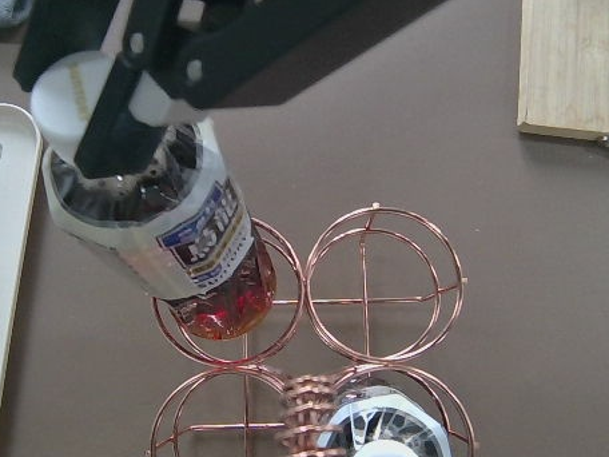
distance camera the spot at [180, 341]
I need it in metres.
The depth is 0.452 meters.
How far is the spot at [258, 345] to the spot at [477, 378]? I need it in metres.
Somewhere around 0.160 meters.
I'd like the distance from the camera to the spot at [433, 96]. I need it in metres.
Roughly 0.508 meters.
How far from the camera would you say the spot at [258, 345] is? I need it in metres.
The depth is 0.454 meters.
Could you estimate how far the spot at [477, 378] is from the camera? I need it in metres.
It's about 0.454 meters away.
